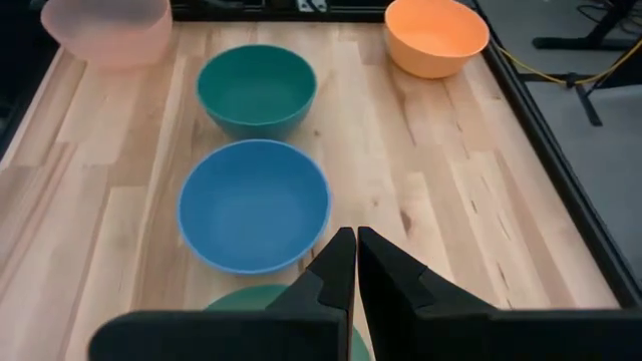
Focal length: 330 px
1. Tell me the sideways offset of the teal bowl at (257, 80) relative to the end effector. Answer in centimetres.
left 10.5 centimeters
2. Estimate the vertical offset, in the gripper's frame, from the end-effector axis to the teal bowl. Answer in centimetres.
up 3.0 centimeters
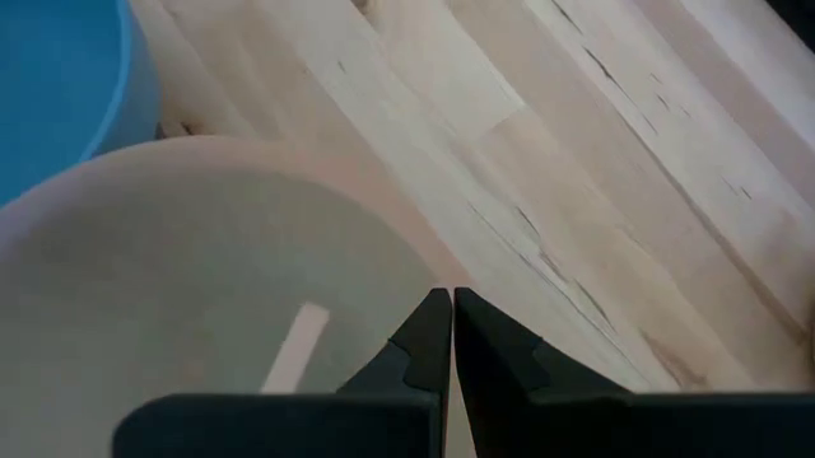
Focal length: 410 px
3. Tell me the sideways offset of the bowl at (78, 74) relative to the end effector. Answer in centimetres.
left 16.7 centimeters
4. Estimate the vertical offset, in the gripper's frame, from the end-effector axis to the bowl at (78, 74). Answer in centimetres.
up 5.8 centimeters
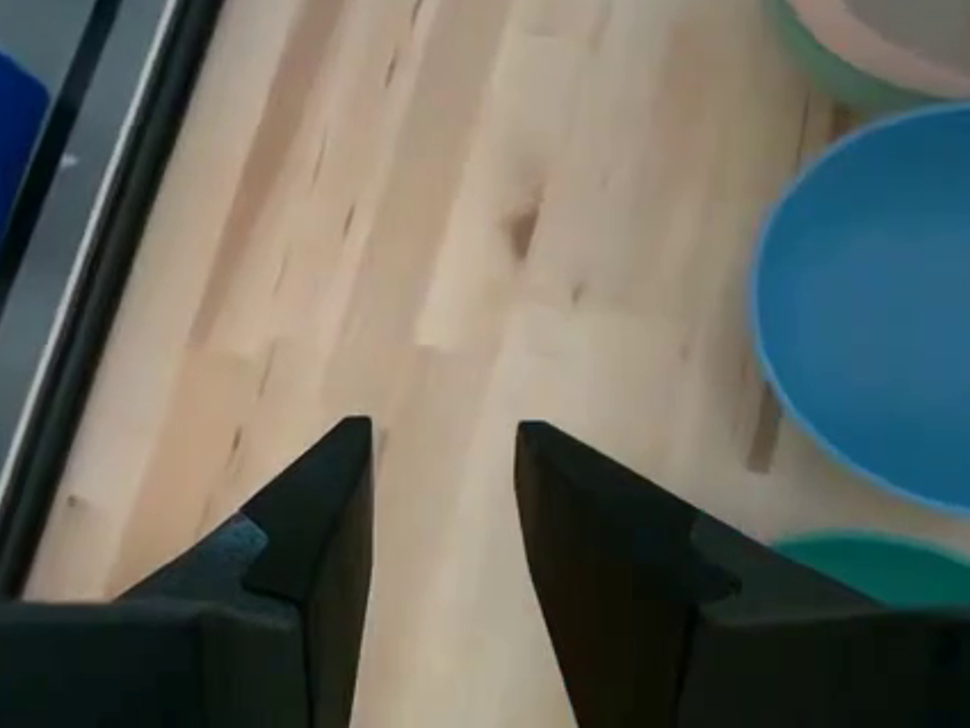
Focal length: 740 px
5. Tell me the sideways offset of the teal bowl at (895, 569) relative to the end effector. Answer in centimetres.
right 17.1 centimeters
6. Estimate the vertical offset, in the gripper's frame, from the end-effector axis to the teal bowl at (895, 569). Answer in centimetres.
down 11.4 centimeters
